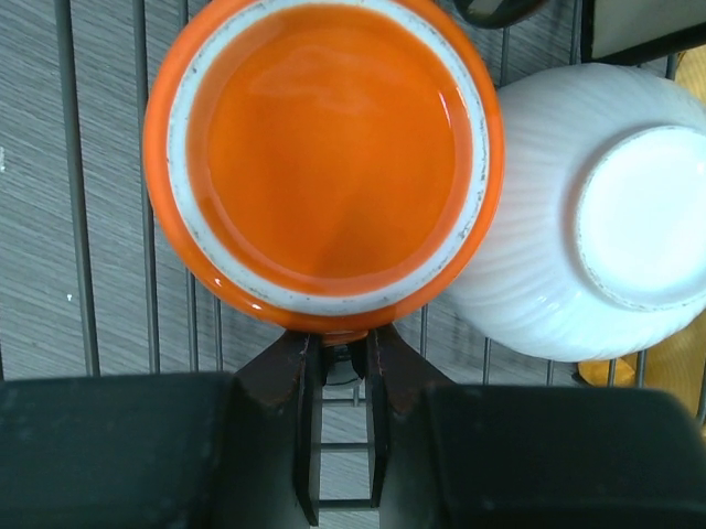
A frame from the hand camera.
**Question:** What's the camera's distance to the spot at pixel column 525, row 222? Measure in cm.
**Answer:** ~13.2 centimetres

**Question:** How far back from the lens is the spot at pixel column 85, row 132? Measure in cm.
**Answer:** ~19.1 centimetres

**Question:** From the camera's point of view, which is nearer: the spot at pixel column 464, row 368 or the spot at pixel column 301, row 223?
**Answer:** The spot at pixel column 301, row 223

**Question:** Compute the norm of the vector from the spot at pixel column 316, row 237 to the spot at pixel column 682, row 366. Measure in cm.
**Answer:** ~19.1 centimetres

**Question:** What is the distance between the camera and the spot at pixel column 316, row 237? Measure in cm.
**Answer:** ~9.6 centimetres

